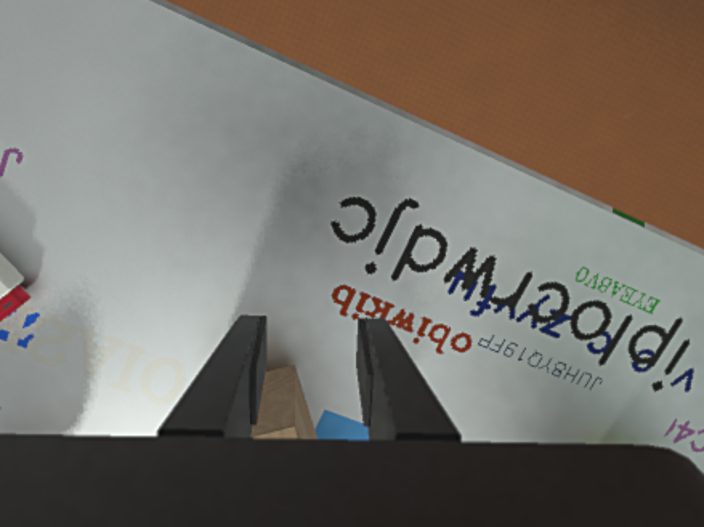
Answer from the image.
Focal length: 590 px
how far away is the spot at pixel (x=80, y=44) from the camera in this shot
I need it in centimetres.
17.9

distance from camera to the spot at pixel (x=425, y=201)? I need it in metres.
0.206

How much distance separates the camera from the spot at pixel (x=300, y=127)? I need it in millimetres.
194

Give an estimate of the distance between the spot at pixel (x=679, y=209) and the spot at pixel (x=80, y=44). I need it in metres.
0.957

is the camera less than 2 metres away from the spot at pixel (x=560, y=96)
Yes

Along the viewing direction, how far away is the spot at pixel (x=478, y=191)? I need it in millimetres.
207

